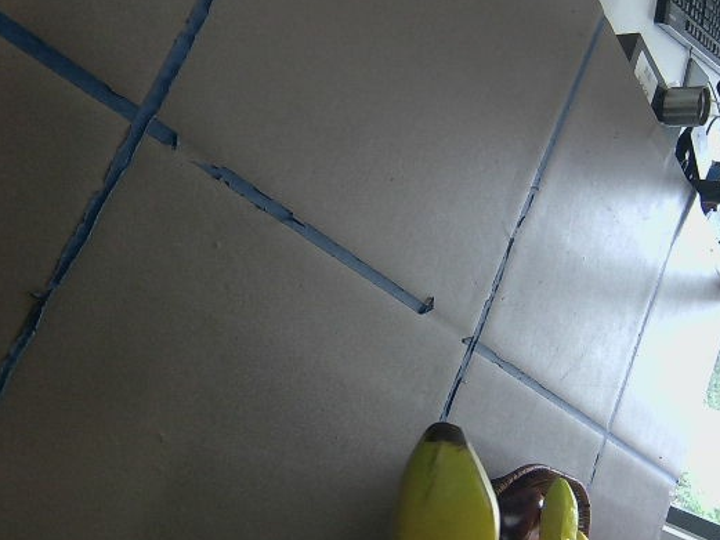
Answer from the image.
- Which object, the point at (289, 326) or the point at (143, 406), has more distance to the camera?
- the point at (289, 326)
- Depth order question: does the point at (299, 361) come after the point at (25, 506) going away from the camera? (yes/no)
- yes
- Is the distance from the camera to the point at (371, 453) greater than the distance to the point at (67, 511)? (yes/no)
- yes
- Can you tell how far the point at (482, 90) is from the camera?
- 578 mm
